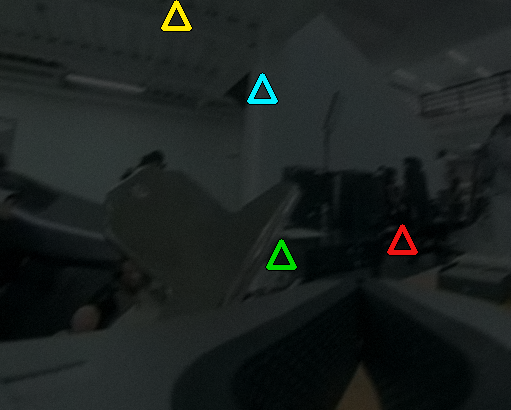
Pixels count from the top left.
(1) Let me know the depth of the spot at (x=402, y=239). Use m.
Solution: 3.61 m
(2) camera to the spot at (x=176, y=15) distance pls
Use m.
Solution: 2.67 m
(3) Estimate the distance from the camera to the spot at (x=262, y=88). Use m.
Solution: 2.62 m
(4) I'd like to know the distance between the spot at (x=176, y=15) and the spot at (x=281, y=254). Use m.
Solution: 2.58 m
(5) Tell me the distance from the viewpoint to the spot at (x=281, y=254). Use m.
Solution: 1.52 m
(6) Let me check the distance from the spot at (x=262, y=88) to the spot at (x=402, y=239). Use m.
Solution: 2.63 m
